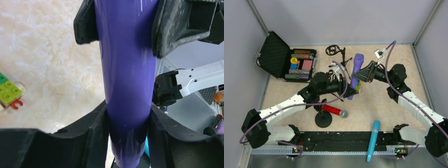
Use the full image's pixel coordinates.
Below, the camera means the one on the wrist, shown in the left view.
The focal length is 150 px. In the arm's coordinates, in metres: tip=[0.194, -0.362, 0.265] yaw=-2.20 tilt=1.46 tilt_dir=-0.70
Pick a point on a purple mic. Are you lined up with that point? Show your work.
Purple mic: at (127, 69)
Going straight down, the gripper lands at: (60, 144)
Gap right in the image ≈ -0.042 m (measured parallel to the ground, though from here the point appears right of the landing spot)
Gap up in the image ≈ -0.016 m (measured parallel to the ground, though from here the point appears above the landing spot)
Image right, in the arm's axes = (cos(yaw), sin(yaw)) = (cos(-2.20), sin(-2.20)) = (-0.589, -0.808)
Image up, in the arm's axes = (-sin(yaw), cos(yaw)) = (0.808, -0.589)
Move = gap right · image right + gap up · image up = -0.042 · (-0.589, -0.808) + (-0.016) · (0.808, -0.589) = (0.012, 0.043) m
New position = tip + move = (0.194, -0.362) + (0.012, 0.043) = (0.206, -0.319) m
Length of the move = √(0.012² + 0.043²) = 0.045 m
Lined up (within 0.02 m)? 0.045 ≥ 0.02, so no
